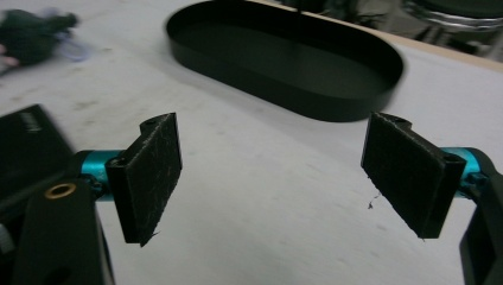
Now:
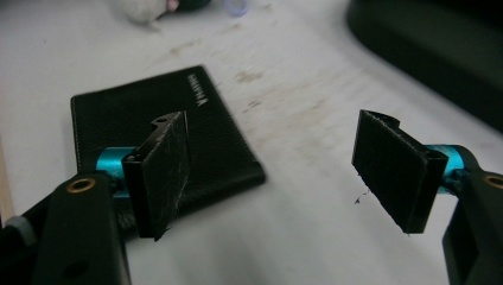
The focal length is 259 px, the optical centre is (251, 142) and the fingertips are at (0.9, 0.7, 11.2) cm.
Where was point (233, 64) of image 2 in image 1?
[71, 98]
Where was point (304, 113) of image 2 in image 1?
[131, 121]
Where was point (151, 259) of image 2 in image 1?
out of view
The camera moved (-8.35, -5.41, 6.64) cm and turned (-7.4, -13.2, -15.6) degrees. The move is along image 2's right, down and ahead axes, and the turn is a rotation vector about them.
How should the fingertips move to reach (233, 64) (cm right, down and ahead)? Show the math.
Match in image 1: (71, 98)
Lens distortion: small
Corrected for the turn = (71, 98) rotated by (7.4, 13.2, 15.6) degrees = (163, 34)
Disparity in x = 163 - 233 = -70 px
Pixels from centre = 163 - 251 = -88 px
Depth = (focal length × move right - pixels from centre × move ahead) / disparity = (259 × (-8.35) - (-88) × 6.64) / (-70) = (-2162.65 - (-584.32)) / (-70) = -1578.33 / (-70) = 22.5 cm
Right of the camera = (x - centre x) × depth / focal length = (233 - 251) × 22.5 / 259 = -1.6 cm
Down from the camera = (y - centre y) × depth / focal length = (64 - 142) × 22.5 / 259 = -6.8 cm
Offset = (right, down, depth) - fingertips = (-1.6, -6.8, 22.5) - (0.9, 0.7, 11.2) = (-2.5, -7.5, 11.3) cm
Between the fingers? no
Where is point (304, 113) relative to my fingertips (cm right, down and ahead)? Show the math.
Match in image 1: (131, 121)
Lens distortion: small
Corrected for the turn = (131, 121) rotated by (7.4, 13.2, 15.6) degrees = (209, 67)
Disparity in x = 209 - 304 = -95 px
Pixels from centre = 209 - 251 = -42 px
Depth = (focal length × move right - pixels from centre × move ahead) / disparity = (259 × (-8.35) - (-42) × 6.64) / (-95) = (-2162.65 - (-278.88)) / (-95) = -1883.77 / (-95) = 19.8 cm
Right of the camera = (x - centre x) × depth / focal length = (304 - 251) × 19.8 / 259 = 4.1 cm
Down from the camera = (y - centre y) × depth / focal length = (113 - 142) × 19.8 / 259 = -2.2 cm
Offset = (right, down, depth) - fingertips = (4.1, -2.2, 19.8) - (0.9, 0.7, 11.2) = (3.2, -2.9, 8.6) cm
Between the fingers? no
